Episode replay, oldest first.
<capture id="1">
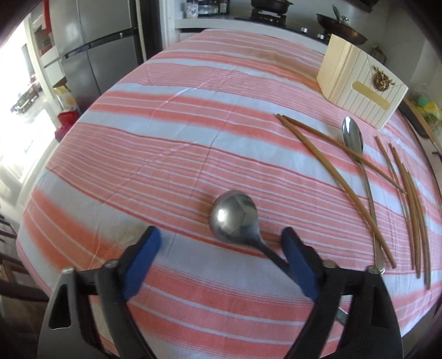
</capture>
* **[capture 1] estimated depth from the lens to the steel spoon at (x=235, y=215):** 10cm
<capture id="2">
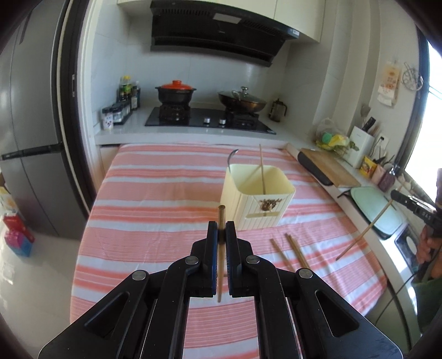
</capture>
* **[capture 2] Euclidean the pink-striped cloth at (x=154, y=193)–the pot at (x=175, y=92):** 63cm
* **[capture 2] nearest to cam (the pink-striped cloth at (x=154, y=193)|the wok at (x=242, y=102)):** the pink-striped cloth
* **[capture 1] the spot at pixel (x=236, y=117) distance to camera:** 18cm
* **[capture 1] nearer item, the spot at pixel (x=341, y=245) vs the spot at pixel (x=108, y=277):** the spot at pixel (x=108, y=277)
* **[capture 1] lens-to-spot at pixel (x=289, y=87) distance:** 23cm
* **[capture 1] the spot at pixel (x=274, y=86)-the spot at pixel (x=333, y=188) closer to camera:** the spot at pixel (x=333, y=188)
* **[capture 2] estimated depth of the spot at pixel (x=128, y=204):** 43cm
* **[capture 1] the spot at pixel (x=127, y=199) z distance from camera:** 12cm
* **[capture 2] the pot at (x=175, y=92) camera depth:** 82cm
